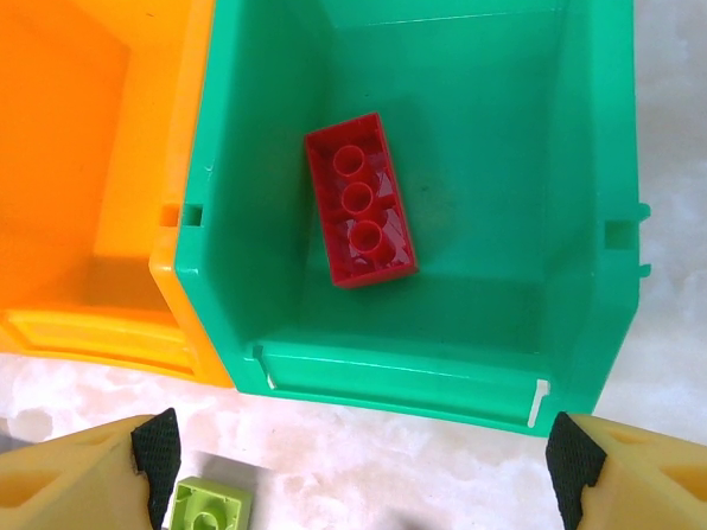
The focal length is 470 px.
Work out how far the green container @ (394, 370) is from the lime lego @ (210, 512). About 108 mm, straight-line.
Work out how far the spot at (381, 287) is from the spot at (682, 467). About 137 mm, straight-line.
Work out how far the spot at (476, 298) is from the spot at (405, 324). About 31 mm, straight-line.
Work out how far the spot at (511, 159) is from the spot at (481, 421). About 106 mm, straight-line.
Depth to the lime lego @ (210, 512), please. Close to 193 mm.
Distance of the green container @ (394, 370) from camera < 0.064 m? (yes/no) no
